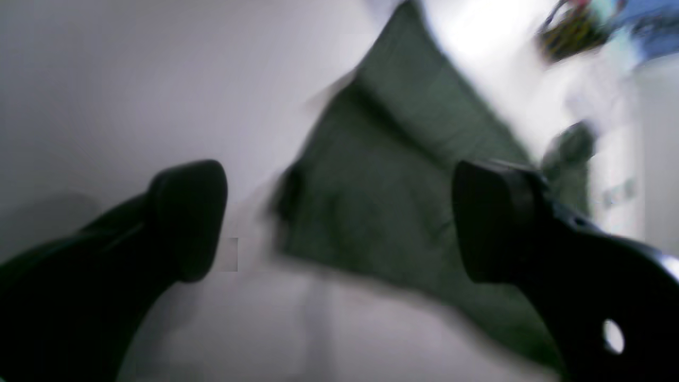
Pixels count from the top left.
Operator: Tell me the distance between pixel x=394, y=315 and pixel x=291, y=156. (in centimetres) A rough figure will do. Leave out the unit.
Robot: 18
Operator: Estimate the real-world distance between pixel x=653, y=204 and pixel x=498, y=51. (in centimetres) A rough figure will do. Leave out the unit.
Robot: 64
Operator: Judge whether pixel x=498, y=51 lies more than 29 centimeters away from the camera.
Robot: yep
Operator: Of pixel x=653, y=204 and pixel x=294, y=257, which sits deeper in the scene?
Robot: pixel x=653, y=204
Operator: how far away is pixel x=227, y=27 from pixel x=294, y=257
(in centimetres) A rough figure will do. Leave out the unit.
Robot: 19
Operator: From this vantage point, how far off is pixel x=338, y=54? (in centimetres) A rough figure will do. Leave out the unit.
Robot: 28
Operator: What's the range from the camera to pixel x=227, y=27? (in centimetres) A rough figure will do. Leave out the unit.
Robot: 22
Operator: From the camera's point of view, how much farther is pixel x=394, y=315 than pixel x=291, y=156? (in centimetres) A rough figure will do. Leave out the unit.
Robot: 4
